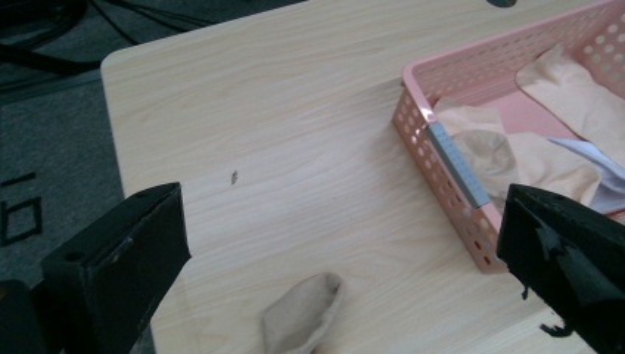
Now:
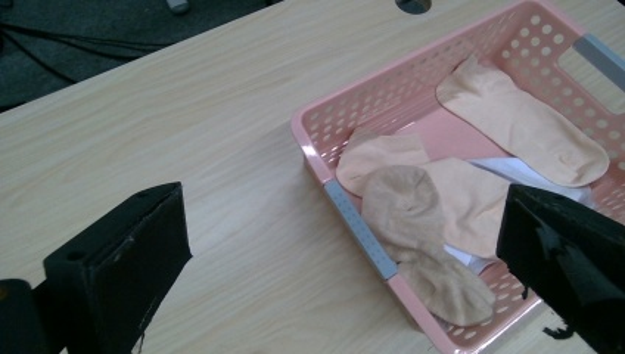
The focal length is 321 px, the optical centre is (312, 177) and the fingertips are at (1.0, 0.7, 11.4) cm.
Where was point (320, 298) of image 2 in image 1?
[399, 233]
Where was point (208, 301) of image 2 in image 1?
[301, 221]
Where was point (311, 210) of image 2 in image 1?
[395, 160]
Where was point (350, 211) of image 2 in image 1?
[450, 148]
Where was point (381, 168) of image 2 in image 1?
[465, 131]
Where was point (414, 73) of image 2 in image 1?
[505, 52]
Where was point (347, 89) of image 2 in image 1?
[447, 53]
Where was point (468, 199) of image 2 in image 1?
[542, 168]
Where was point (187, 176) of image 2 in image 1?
[289, 116]
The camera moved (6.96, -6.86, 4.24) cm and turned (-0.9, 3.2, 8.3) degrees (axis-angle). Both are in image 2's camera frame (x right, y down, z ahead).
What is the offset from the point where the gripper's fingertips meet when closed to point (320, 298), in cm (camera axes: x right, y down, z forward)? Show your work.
Same point in image 1: (399, 233)
Lens distortion: small
With the camera's turn undone = (399, 233) rotated by (0.9, -3.2, -8.3) degrees = (387, 215)
Disparity in y = 215 - 298 = -83 px
Pixels from centre = 215 - 177 = 38 px
Depth = (focal length * move down - pixels from centre * move ahead) / disparity = (321 * (-6.86) - 38 * 4.24) / (-83) = (-2202.06 - 161.12) / (-83) = -2363.18 / (-83) = 28.5 cm
Right of the camera = (x - centre x) * depth / focal length = (320 - 312) * 28.5 / 321 = 0.7 cm
Down from the camera = (y - centre y) * depth / focal length = (298 - 177) * 28.5 / 321 = 10.7 cm
Offset = (right, down, depth) - fingertips = (0.7, 10.7, 28.5) - (1.0, 0.7, 11.4) = (-0.3, 10.0, 17.1) cm
If I closed now, would that point be between the fingertips? no
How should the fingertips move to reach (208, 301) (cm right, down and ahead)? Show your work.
Same point in image 1: (301, 221)
Lens distortion: small
With the camera's turn undone = (301, 221) rotated by (0.9, -3.2, -8.3) degrees = (289, 218)
Disparity in y = 218 - 301 = -83 px
Pixels from centre = 218 - 177 = 41 px
Depth = (focal length * move down - pixels from centre * move ahead) / disparity = (321 * (-6.86) - 41 * 4.24) / (-83) = (-2202.06 - 173.84) / (-83) = -2375.9 / (-83) = 28.6 cm
Right of the camera = (x - centre x) * depth / focal length = (208 - 312) * 28.6 / 321 = -9.3 cm
Down from the camera = (y - centre y) * depth / focal length = (301 - 177) * 28.6 / 321 = 11.0 cm
Offset = (right, down, depth) - fingertips = (-9.3, 11.0, 28.6) - (1.0, 0.7, 11.4) = (-10.3, 10.3, 17.2) cm
If I closed now, would that point be between the fingertips? no
